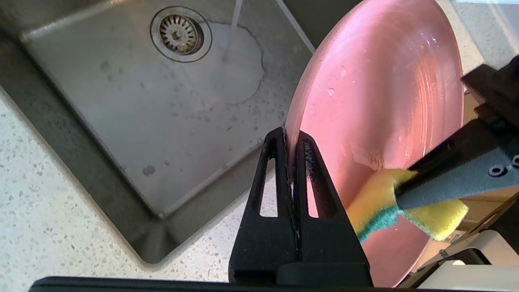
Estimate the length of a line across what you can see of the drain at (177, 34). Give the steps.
Real size ≈ 11.8 cm
Opposite edges: (150, 34), (211, 34)
Size in pixels = 211 - 150 = 61 px
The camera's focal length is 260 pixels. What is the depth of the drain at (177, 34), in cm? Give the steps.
Depth = focal length * real size / size in pixels = 260 * 11.8 / 61 = 50.3 cm
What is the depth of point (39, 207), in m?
0.23
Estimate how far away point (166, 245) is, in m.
0.32
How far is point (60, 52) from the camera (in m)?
0.44
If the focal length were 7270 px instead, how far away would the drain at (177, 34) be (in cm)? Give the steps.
Depth = focal length * real size / size in pixels = 7270 * 11.8 / 61 = 1406.3 cm
